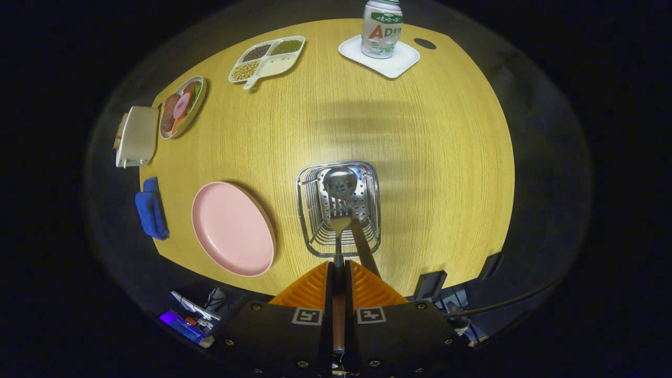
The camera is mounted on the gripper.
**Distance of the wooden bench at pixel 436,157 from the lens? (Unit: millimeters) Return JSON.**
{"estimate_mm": 234}

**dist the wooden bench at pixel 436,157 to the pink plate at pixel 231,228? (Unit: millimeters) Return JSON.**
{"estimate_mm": 395}

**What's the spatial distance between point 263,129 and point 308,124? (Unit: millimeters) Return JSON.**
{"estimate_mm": 84}

